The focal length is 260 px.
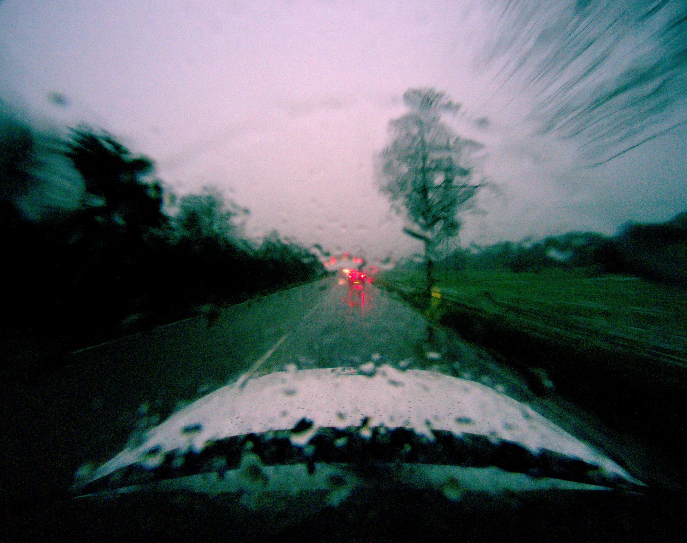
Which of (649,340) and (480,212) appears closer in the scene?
(649,340)

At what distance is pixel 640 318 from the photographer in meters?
14.2

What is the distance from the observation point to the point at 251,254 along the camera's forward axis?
30.5 meters

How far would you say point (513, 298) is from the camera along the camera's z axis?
2420 centimetres

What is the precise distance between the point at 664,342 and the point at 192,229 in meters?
26.8

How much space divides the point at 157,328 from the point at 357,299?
17754mm

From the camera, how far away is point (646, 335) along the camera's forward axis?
10786mm

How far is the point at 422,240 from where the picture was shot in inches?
677

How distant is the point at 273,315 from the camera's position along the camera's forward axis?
913cm

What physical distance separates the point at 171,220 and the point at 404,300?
18852 mm

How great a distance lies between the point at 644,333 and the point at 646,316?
5364 millimetres

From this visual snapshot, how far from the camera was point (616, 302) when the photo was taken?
20175 mm

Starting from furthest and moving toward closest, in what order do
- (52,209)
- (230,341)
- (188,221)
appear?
1. (188,221)
2. (52,209)
3. (230,341)

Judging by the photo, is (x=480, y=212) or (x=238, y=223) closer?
(x=480, y=212)

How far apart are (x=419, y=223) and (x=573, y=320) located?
10139 millimetres

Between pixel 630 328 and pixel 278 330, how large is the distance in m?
15.9

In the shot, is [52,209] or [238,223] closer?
[52,209]

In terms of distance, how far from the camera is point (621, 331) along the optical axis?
1174cm

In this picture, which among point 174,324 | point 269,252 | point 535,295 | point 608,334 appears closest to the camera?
point 174,324

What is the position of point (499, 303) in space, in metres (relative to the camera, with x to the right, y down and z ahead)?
(12.95, 2.80, 21.96)

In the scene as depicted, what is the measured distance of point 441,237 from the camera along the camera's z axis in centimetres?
1711

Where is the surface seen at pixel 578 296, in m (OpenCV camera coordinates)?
(21.97, 2.54, 24.53)

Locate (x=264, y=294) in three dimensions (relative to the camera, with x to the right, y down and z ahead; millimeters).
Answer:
(-5491, 1599, 16816)
